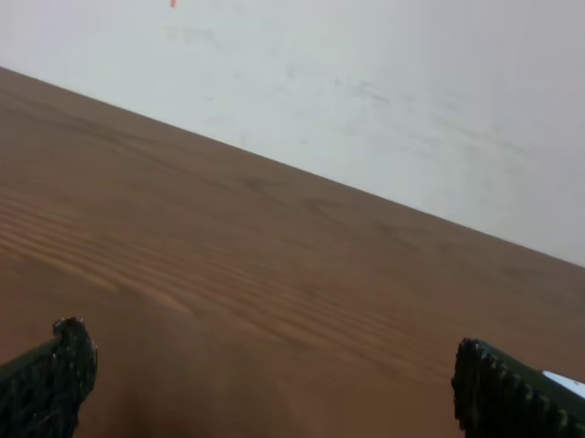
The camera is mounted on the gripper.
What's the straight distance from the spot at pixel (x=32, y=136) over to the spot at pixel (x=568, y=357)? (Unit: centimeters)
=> approx. 65.7 cm
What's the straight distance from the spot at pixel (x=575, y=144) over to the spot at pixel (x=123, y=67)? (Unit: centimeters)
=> approx. 66.4 cm
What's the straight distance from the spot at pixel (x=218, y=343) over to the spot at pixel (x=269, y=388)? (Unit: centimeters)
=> approx. 5.0 cm
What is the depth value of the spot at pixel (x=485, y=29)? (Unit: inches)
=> approx. 20.4 in
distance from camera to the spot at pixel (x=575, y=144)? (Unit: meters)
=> approx. 0.584 m
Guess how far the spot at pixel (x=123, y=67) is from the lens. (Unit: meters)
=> approx. 0.564 m
